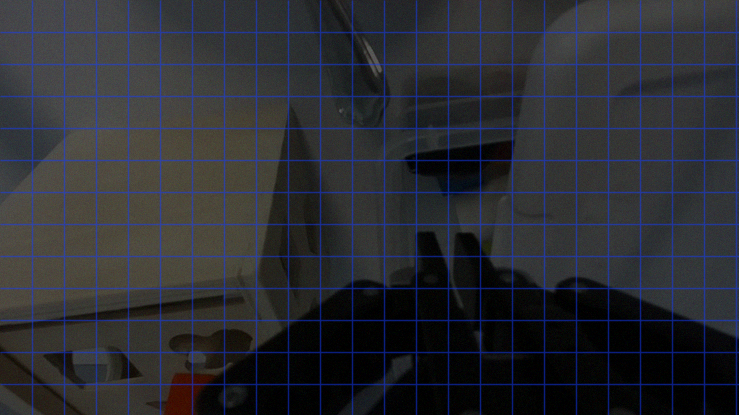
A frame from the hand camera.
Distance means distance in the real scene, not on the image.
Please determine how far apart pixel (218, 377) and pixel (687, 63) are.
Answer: 6.5 in.
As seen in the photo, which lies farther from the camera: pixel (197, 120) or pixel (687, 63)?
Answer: Pixel (197, 120).
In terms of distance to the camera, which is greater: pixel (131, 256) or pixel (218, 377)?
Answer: Pixel (131, 256).
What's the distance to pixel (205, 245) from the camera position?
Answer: 6.8 in.
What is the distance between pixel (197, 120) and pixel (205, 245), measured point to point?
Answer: 5.0 in.
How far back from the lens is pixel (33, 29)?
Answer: 9.3 in.
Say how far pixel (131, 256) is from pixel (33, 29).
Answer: 6.4 in.
